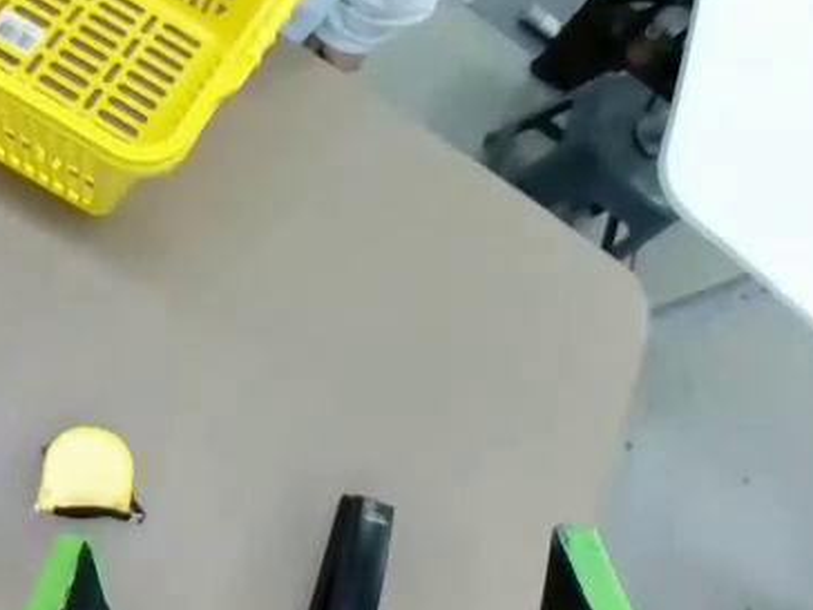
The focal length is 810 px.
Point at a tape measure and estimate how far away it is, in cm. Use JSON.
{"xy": [88, 474], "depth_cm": 49.0}
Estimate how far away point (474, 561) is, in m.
0.598
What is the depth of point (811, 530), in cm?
201.1
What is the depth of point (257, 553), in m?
0.539
